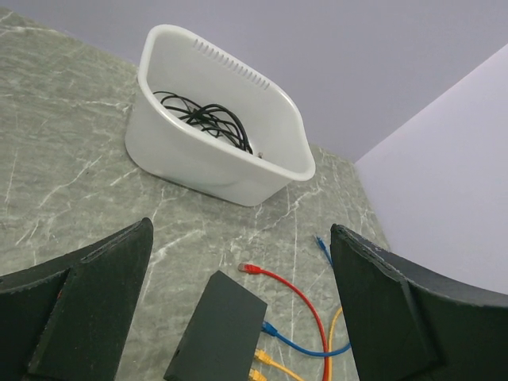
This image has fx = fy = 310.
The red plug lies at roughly 53 cm from the camera.
